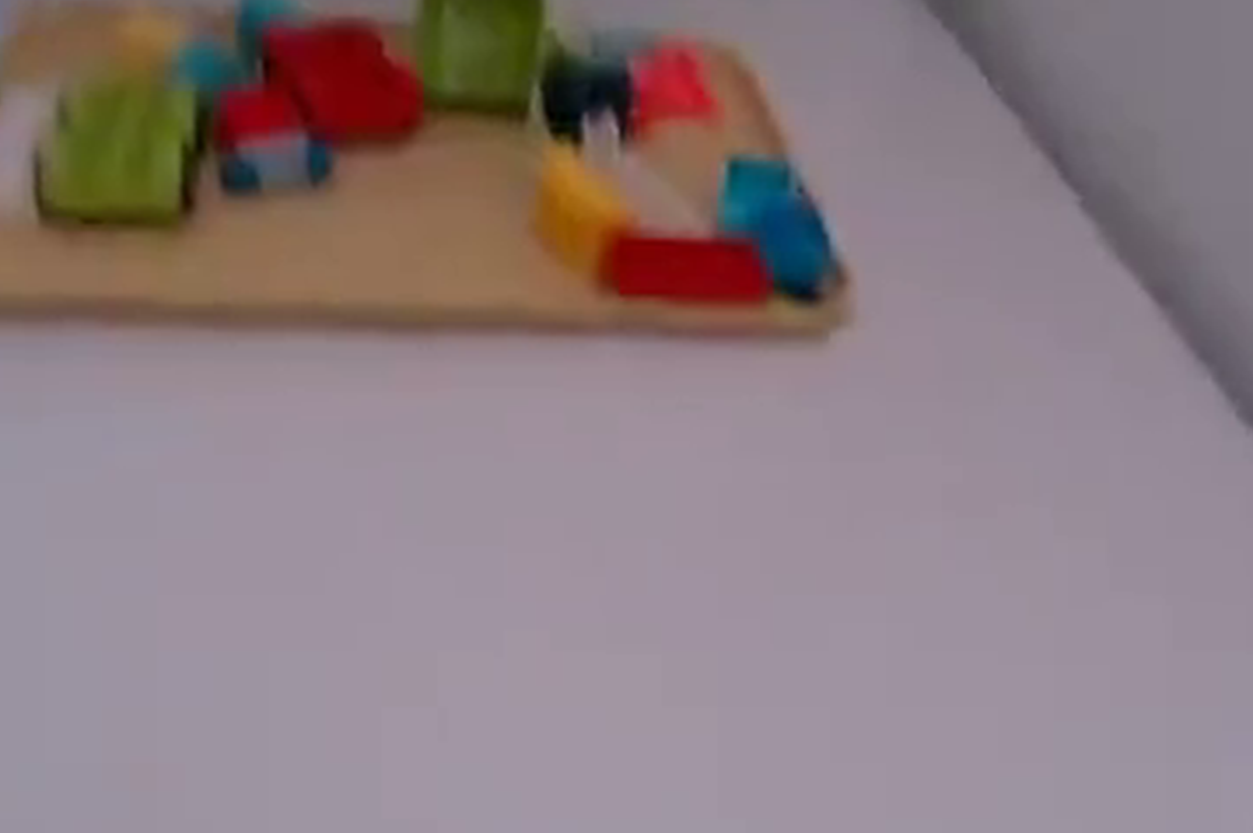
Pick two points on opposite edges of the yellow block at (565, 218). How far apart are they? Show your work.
Actual span: about 3.7 cm
Edge pixels: (546, 242), (602, 175)
Span in the image = sqrt((602 - 546)^2 + (242 - 175)^2) = 87 px
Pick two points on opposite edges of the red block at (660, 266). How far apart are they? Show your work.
Actual span: about 6.8 cm
Edge pixels: (603, 264), (767, 272)
Span in the image = sqrt((767 - 603)^2 + (272 - 264)^2) = 164 px
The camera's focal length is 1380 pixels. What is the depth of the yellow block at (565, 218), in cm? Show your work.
Depth = focal length * actual span / span in the image = 1380 * 3.7 / 87 = 58.7 cm
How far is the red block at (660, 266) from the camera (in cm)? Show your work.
Depth = focal length * actual span / span in the image = 1380 * 6.8 / 164 = 57.2 cm
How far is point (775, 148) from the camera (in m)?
0.698
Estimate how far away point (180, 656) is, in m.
0.398
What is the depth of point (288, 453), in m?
0.473
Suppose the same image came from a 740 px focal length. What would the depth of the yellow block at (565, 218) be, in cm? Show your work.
Depth = focal length * actual span / span in the image = 740 * 3.7 / 87 = 31.5 cm
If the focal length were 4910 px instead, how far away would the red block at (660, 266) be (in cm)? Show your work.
Depth = focal length * actual span / span in the image = 4910 * 6.8 / 164 = 203.6 cm
